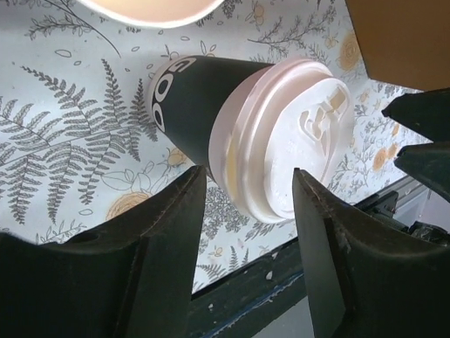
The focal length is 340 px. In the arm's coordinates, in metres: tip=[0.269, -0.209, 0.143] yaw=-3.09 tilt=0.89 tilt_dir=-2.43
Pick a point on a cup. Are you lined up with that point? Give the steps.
Cup: at (254, 121)
Going straight down, the gripper lands at: (234, 168)
Offset right in the picture ≈ 0.009 m
Offset up in the picture ≈ 0.022 m
Picture right, in the arm's axes = (cos(yaw), sin(yaw)) = (cos(-3.09), sin(-3.09)) = (-0.999, -0.052)
Picture up, in the arm's axes = (-sin(yaw), cos(yaw)) = (0.052, -0.999)
Move = offset right × picture right + offset up × picture up = 0.009 × (-0.999, -0.052) + 0.022 × (0.052, -0.999) = (-0.008, -0.022) m
New position = tip + move = (0.269, -0.209) + (-0.008, -0.022) = (0.261, -0.231) m
Length of the move = √((-0.008)² + (-0.022)²) = 0.023 m
Lined up (within 0.02 m)? 0.023 ≥ 0.02, so no
